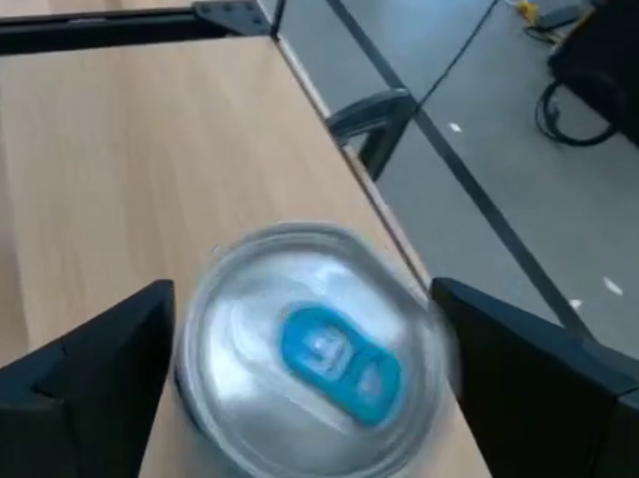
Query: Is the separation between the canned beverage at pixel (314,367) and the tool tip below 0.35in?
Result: Nope
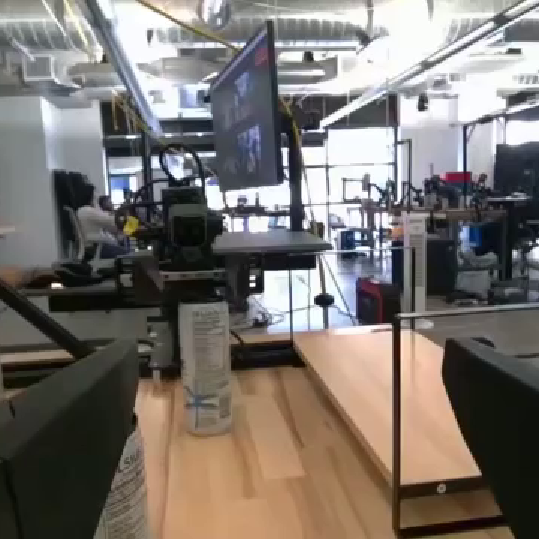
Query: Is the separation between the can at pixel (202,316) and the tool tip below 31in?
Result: Yep
